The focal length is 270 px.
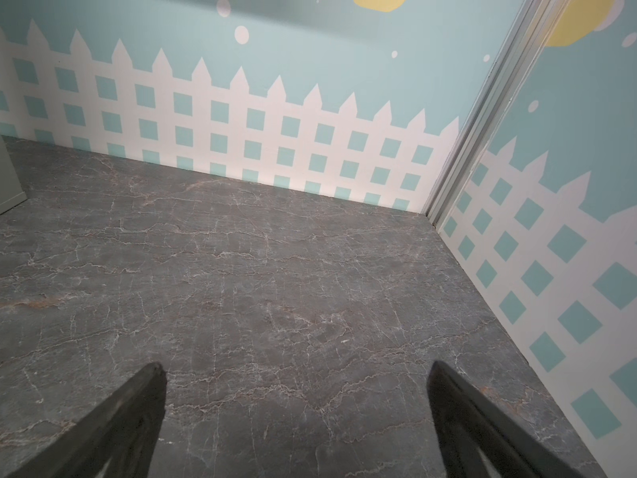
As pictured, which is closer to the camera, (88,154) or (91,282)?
(91,282)

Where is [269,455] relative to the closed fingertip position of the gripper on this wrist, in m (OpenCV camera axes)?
(-0.023, 0.084, 0.080)

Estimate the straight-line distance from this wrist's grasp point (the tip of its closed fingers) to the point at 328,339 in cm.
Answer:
16.5

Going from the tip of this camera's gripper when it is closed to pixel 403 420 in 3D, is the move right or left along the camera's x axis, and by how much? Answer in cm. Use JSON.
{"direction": "right", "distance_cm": 7.4}

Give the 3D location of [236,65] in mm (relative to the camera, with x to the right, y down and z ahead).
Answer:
(-127, -251, 395)

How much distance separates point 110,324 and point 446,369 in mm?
244

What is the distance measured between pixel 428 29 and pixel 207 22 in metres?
0.32

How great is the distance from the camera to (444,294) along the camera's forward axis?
350mm

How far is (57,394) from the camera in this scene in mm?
166

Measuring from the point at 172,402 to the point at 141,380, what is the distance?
0.419 ft

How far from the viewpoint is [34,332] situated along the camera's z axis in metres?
0.19

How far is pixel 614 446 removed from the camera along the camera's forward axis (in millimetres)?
267

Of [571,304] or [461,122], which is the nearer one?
[571,304]

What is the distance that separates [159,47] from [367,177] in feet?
1.29

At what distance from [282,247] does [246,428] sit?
191 millimetres

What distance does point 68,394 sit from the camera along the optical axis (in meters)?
0.17

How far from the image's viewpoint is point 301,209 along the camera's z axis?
42.4 centimetres

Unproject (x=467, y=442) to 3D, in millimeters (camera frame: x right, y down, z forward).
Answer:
(41, 53, 81)

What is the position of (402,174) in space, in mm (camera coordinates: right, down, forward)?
(154, -115, 513)

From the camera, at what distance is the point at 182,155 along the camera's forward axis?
46.1 centimetres

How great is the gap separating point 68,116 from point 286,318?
49.8cm

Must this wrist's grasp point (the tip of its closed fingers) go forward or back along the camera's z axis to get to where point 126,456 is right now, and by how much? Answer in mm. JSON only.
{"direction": "back", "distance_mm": 24}

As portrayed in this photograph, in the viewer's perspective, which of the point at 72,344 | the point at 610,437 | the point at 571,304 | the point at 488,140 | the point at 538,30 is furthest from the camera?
the point at 488,140

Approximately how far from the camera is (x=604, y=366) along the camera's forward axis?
0.919 feet

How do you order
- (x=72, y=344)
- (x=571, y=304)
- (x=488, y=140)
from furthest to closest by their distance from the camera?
(x=488, y=140)
(x=571, y=304)
(x=72, y=344)

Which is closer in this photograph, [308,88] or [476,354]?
[476,354]

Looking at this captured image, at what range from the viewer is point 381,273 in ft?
1.15
